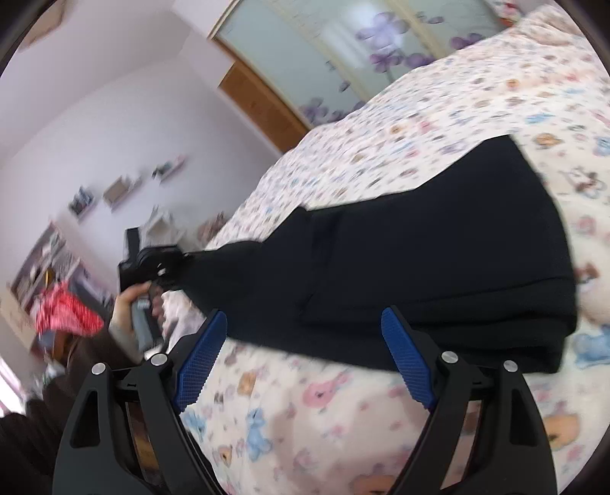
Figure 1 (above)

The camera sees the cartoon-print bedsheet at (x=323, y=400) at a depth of 0.15 m.
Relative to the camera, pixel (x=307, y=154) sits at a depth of 0.98 m.
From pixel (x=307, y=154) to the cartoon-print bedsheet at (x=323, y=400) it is 0.99 m.
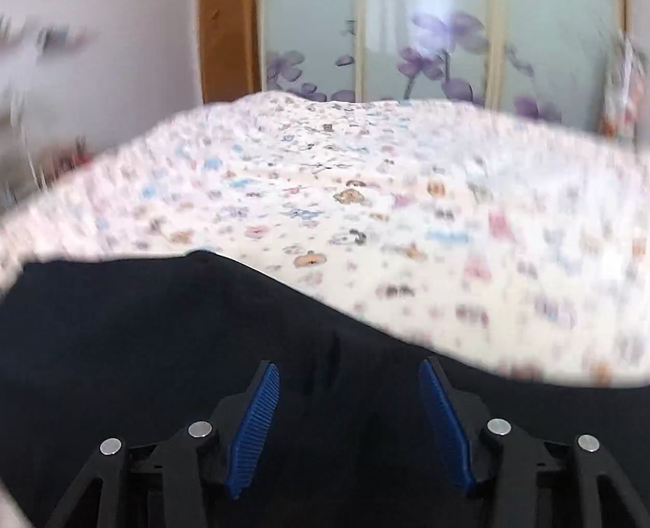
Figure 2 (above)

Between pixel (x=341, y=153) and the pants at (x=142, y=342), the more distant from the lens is pixel (x=341, y=153).
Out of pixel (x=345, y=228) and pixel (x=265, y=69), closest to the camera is pixel (x=345, y=228).
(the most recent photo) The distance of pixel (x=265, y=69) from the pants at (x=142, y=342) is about 2.36 m.
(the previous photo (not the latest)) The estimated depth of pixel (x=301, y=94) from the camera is 2.07 m.
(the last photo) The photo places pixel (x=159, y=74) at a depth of 2.27 m.
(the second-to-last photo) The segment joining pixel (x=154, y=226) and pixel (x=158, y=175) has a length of 0.71 m.
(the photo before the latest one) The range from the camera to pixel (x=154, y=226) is 1.92 m.
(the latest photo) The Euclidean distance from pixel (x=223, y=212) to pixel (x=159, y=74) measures 2.89 m.
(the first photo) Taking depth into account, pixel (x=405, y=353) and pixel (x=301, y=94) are 2.58 m apart.
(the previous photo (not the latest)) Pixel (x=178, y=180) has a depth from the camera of 2.39 m.
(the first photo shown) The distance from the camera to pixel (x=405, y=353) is 0.08 m.
